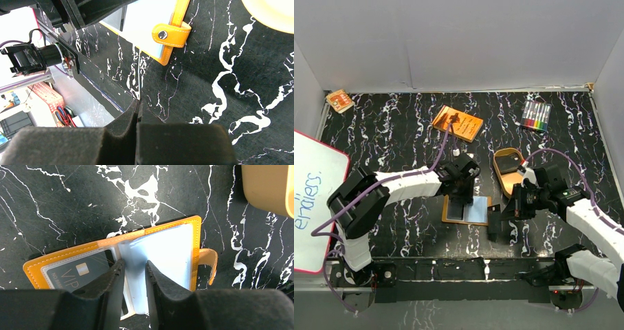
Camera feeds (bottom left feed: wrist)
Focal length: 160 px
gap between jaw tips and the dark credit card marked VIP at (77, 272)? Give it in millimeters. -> 50
